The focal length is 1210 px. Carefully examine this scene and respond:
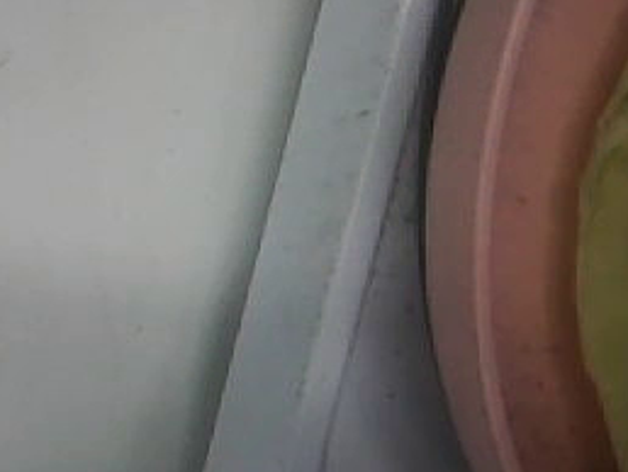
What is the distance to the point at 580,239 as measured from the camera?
8.86 inches

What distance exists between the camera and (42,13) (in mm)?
234

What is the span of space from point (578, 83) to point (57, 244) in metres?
0.106

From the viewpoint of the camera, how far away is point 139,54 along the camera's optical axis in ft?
0.803

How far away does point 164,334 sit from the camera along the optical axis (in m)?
0.258

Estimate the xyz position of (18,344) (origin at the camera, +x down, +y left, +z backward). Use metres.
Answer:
(0.022, 0.059, -0.243)

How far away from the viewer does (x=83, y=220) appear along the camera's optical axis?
245 millimetres

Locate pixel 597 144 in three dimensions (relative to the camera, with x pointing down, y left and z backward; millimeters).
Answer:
(-17, -52, -222)

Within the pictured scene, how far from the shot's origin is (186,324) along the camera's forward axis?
10.22 inches

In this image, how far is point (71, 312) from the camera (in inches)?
9.72

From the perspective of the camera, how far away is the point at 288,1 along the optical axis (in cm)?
25.8

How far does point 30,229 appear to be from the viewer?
0.787 feet

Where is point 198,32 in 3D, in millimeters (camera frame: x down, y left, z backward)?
(-42, 24, -250)
